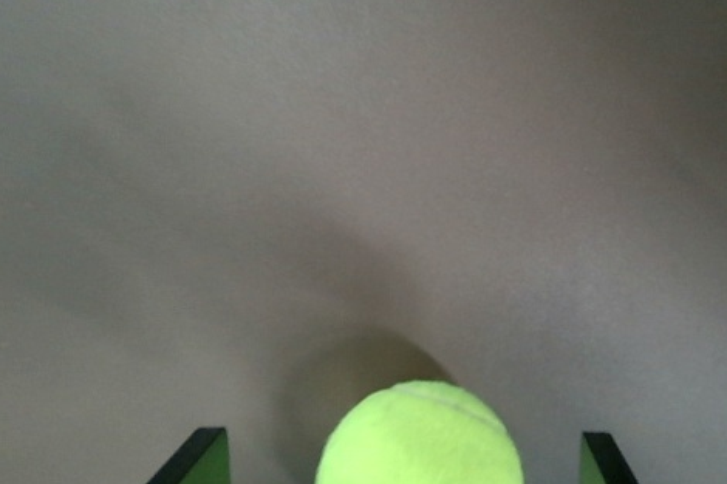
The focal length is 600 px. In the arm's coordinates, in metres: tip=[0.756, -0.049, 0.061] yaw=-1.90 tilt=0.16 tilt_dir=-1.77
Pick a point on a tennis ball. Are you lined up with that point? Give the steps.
Tennis ball: pixel (419, 481)
Going straight down, the gripper lands at: (409, 445)
Error right in the image ≈ 0.002 m
Error up in the image ≈ -0.009 m
Image right, in the arm's axes = (cos(yaw), sin(yaw)) = (cos(-1.90), sin(-1.90)) = (-0.323, -0.946)
Image up, in the arm's axes = (-sin(yaw), cos(yaw)) = (0.946, -0.323)
Move = error right × image right + error up × image up = 0.002 × (-0.323, -0.946) + (-0.009) × (0.946, -0.323) = (-0.009, 0.001) m
Target = tip + move = (0.756, -0.049) + (-0.009, 0.001) = (0.747, -0.048) m
Length of the move = √((-0.009)² + 0.001²) = 0.009 m
Lined up (within 0.02 m)? 0.009 < 0.02, so yes
